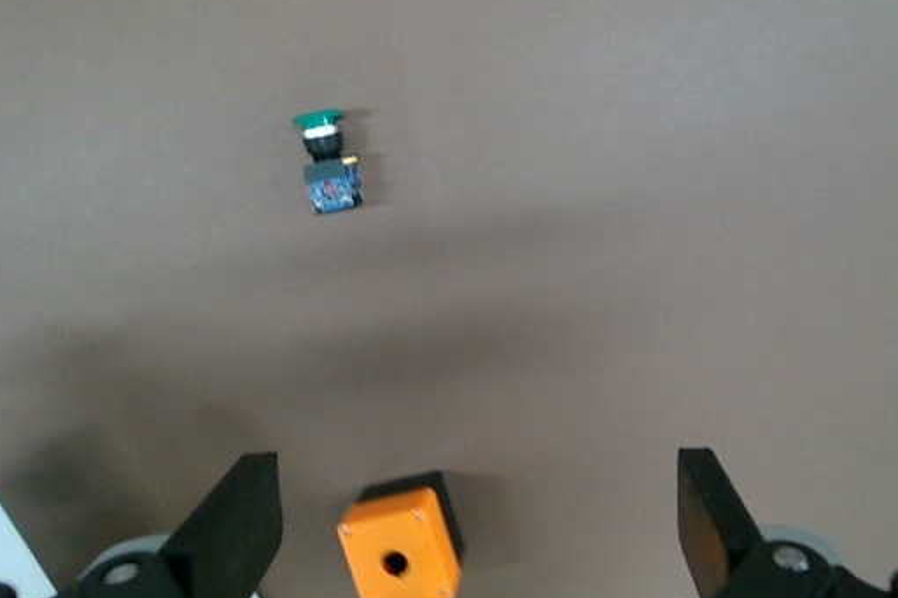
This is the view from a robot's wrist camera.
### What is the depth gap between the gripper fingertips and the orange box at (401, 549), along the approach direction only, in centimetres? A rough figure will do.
About 33 cm.

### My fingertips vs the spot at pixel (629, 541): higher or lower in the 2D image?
Higher.

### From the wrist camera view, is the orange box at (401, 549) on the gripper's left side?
Yes.

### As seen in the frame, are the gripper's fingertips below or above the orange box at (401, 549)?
Above.

